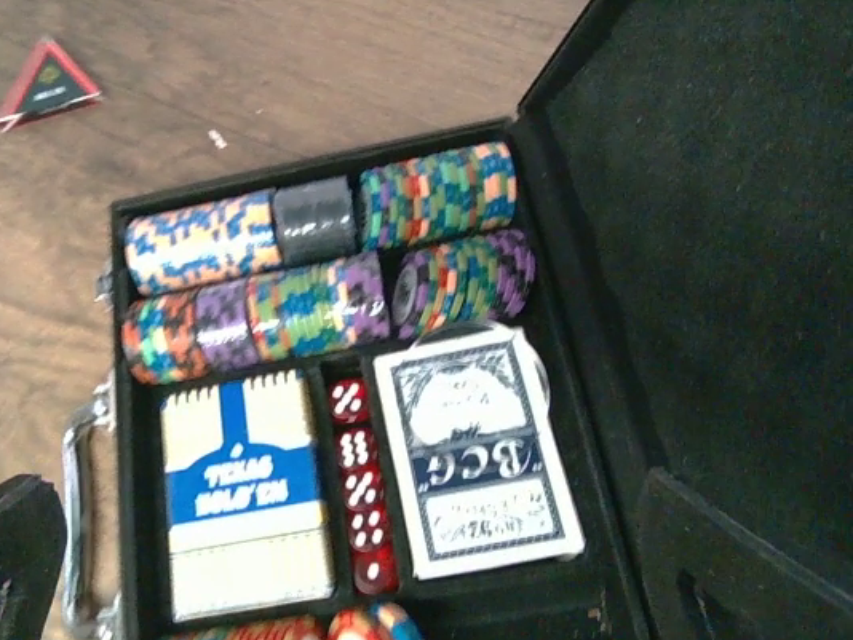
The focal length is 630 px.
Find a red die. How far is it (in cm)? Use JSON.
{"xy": [350, 407], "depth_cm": 27.2}
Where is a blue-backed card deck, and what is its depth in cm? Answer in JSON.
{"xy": [486, 495], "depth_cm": 24.5}
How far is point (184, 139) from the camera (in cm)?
36.2
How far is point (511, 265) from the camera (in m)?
0.261
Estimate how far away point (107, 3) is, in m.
0.410
